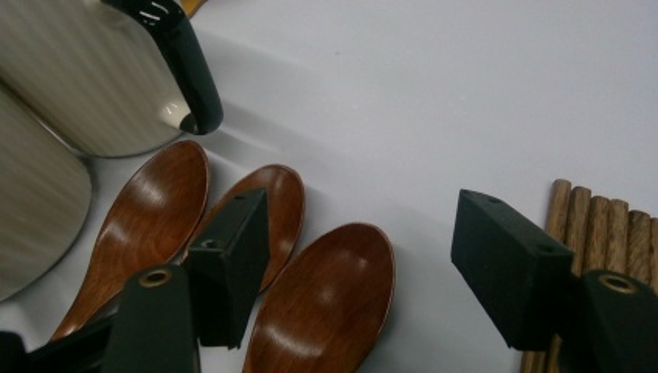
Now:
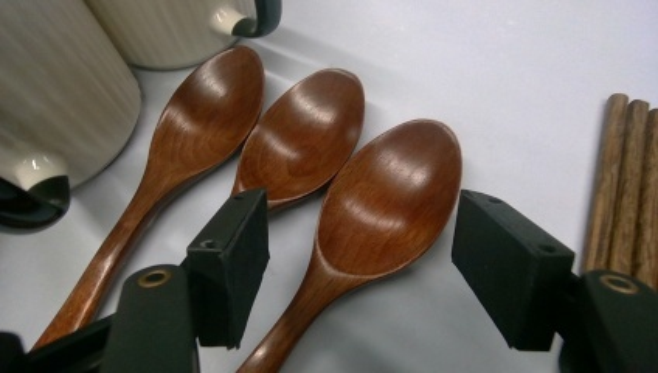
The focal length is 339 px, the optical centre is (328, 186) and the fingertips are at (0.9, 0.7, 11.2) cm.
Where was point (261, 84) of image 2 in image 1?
[205, 180]
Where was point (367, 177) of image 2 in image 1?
[304, 282]
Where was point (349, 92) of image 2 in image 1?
[290, 189]
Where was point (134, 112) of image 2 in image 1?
[86, 204]
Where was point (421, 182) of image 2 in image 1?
[356, 290]
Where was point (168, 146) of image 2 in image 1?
[112, 248]
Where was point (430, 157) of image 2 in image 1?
[366, 264]
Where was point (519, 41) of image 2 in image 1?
[469, 118]
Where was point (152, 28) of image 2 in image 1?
[100, 127]
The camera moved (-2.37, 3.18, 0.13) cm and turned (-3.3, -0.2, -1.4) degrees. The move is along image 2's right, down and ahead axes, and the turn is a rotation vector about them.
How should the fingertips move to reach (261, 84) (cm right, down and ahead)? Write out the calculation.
Same point in image 1: (205, 180)
Lens distortion: small
Without the rotation = (205, 180) rotated by (3.3, 0.2, 1.4) degrees = (206, 157)
Shift in y = 157 − 84 = 73 px
Pixels from centre = 157 − 186 = -29 px
Depth = (focal length × move down − pixels from centre × move ahead) ÷ shift = (339 × 3.18 − (-29) × 0.13) ÷ 73 = (1078.02 − (-3.77)) ÷ 73 = 1081.79 ÷ 73 = 14.8 cm
Right of the camera = (x − centre x) × depth ÷ focal length = (261 − 328) × 14.8 ÷ 339 = -2.9 cm
Down from the camera = (y − centre y) × depth ÷ focal length = (84 − 186) × 14.8 ÷ 339 = -4.5 cm
From the fingertips = (right, down, depth) − fingertips = (-2.9, -4.5, 14.8) − (0.9, 0.7, 11.2) = (-3.8, -5.2, 3.6) cm
Between the fingers? no
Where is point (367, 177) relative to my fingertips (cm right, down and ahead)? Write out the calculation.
Same point in image 1: (304, 282)
Lens distortion: small
Without the rotation = (304, 282) rotated by (3.3, 0.2, 1.4) degrees = (303, 261)
Shift in y = 261 − 177 = 84 px
Pixels from centre = 261 − 186 = 75 px
Depth = (focal length × move down − pixels from centre × move ahead) ÷ shift = (339 × 3.18 − 75 × 0.13) ÷ 84 = (1078.02 − 9.75) ÷ 84 = 1068.27 ÷ 84 = 12.7 cm
Right of the camera = (x − centre x) × depth ÷ focal length = (367 − 328) × 12.7 ÷ 339 = 1.5 cm
Down from the camera = (y − centre y) × depth ÷ focal length = (177 − 186) × 12.7 ÷ 339 = -0.3 cm
From the fingertips = (right, down, depth) − fingertips = (1.5, -0.3, 12.7) − (0.9, 0.7, 11.2) = (0.6, -1.0, 1.5) cm
Between the fingers? no
